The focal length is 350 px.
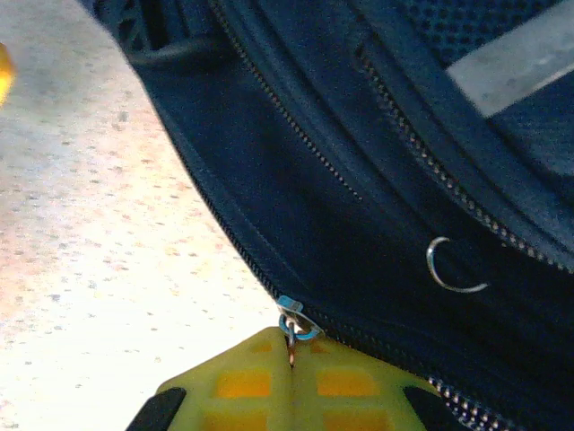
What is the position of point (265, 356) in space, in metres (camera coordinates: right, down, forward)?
(-0.005, 0.030, 0.075)

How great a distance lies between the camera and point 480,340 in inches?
4.28

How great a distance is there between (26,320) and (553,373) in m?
0.244

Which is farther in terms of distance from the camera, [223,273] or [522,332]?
[223,273]

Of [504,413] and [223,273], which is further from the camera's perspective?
[223,273]

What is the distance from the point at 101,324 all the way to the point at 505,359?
0.580 feet

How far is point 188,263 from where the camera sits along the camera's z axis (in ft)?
0.537

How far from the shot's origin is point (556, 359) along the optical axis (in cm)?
10.1

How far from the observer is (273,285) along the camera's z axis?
0.106 meters

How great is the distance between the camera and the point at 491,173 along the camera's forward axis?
9.6 cm

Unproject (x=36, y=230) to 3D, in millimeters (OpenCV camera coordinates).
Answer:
(-144, 6, 198)

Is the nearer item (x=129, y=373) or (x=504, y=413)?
(x=504, y=413)

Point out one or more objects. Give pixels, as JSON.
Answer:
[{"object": "backpack", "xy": [377, 162]}]

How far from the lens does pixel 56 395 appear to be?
0.600ft

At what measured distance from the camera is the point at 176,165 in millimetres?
170

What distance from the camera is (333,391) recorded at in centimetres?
6.4

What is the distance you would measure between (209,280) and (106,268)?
61 millimetres

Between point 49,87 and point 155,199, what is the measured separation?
105mm
